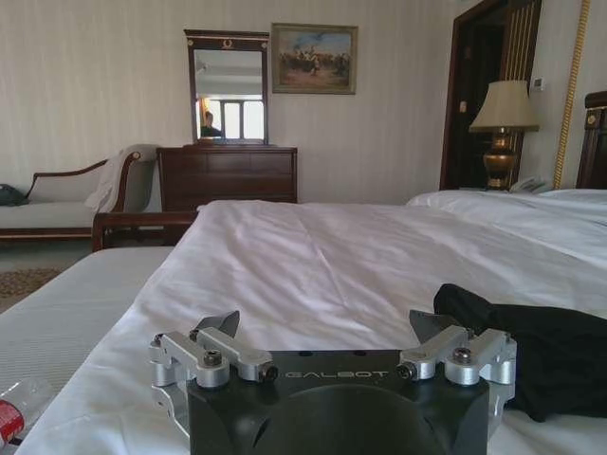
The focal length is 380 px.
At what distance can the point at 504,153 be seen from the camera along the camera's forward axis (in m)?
2.57

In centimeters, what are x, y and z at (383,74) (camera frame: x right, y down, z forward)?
(76.7, -154.8, 364.8)

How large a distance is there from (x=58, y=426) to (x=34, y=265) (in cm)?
298.8

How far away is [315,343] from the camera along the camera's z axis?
20.60 inches

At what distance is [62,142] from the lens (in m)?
3.37

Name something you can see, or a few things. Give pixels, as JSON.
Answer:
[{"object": "clothes", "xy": [541, 346]}]

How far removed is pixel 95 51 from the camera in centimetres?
326.1

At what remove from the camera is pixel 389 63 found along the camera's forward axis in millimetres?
3633

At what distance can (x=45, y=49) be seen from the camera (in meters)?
3.21

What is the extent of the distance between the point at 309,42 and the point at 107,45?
1.80m

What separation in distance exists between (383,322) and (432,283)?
0.22 metres

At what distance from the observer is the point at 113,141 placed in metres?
3.43

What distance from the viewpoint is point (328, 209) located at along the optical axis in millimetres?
1550

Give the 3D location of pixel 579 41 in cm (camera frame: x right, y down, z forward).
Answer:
(164.3, -114.5, 222.2)

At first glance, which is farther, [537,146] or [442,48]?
[442,48]

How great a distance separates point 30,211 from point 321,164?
2500 mm

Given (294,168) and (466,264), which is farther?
(294,168)

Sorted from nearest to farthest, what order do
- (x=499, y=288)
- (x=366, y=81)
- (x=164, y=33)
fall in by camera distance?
(x=499, y=288), (x=164, y=33), (x=366, y=81)
